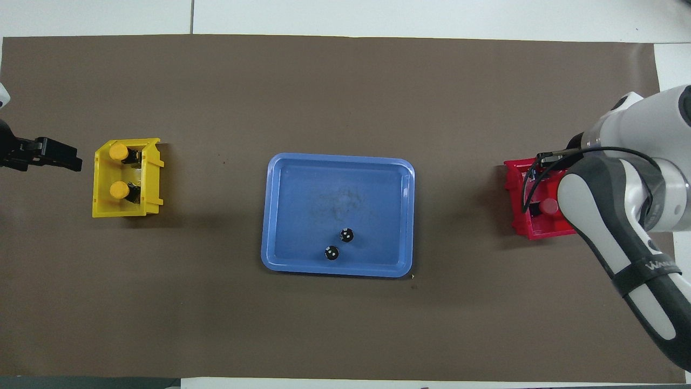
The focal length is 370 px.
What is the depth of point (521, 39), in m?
0.893
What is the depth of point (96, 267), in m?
0.839
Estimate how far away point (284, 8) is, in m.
0.914
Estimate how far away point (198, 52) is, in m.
0.890
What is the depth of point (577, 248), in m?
0.844
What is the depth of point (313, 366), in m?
0.814
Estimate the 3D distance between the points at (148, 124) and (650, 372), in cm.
126.9
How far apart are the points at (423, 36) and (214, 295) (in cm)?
78.4
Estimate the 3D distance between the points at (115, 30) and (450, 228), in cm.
94.4
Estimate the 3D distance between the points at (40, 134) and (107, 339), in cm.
50.8
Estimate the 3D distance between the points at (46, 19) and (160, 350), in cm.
85.4
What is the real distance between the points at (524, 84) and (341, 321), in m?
0.700
